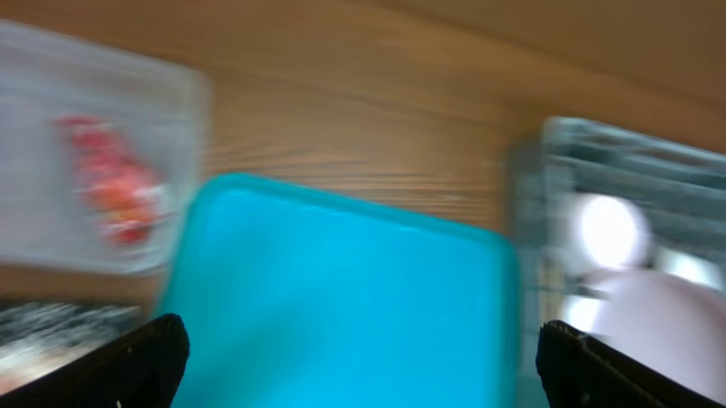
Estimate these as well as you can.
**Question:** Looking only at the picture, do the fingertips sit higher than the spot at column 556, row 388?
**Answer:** Yes

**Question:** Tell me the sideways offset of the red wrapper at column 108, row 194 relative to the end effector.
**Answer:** Left by 25.7 cm

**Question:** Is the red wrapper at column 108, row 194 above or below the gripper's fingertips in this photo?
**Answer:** Above

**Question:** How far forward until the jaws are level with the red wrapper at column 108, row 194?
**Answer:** 26.3 cm

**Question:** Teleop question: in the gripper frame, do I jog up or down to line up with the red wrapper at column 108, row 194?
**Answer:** Down

